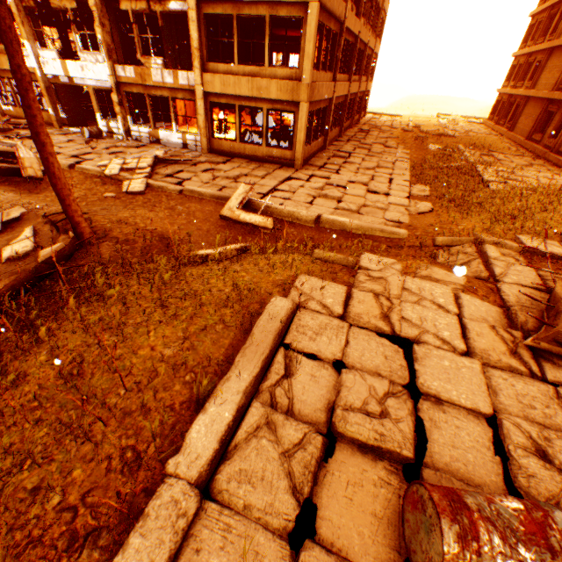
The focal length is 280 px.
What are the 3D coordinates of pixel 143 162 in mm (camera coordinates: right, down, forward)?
(-5674, -4913, 11602)

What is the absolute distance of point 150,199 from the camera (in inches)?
369

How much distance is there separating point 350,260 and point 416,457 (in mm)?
3515

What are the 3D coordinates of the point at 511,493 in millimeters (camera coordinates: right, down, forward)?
(2035, 1880, 2480)

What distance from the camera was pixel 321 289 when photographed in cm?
464

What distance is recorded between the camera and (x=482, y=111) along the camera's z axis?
2867 inches

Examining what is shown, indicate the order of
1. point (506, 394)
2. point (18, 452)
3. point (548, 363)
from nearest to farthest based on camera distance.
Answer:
point (18, 452) → point (506, 394) → point (548, 363)

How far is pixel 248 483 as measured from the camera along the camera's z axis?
236cm

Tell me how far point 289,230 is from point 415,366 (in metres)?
5.80

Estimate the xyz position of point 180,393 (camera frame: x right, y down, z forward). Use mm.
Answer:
(-1145, 1285, 3201)

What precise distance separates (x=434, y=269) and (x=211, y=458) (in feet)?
16.8

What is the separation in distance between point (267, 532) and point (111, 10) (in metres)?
19.6

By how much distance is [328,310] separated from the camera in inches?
168

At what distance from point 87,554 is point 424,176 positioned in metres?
16.4

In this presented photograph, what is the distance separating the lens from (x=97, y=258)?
5902 mm

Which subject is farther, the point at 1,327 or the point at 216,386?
the point at 1,327

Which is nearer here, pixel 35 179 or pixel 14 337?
pixel 14 337

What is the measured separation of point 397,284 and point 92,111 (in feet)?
85.4

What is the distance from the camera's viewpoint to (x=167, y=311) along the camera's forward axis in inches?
163

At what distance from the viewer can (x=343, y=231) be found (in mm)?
8625

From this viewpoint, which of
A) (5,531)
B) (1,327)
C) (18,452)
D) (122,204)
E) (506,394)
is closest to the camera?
(5,531)

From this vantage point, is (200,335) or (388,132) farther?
(388,132)

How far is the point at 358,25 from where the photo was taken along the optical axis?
16812 mm
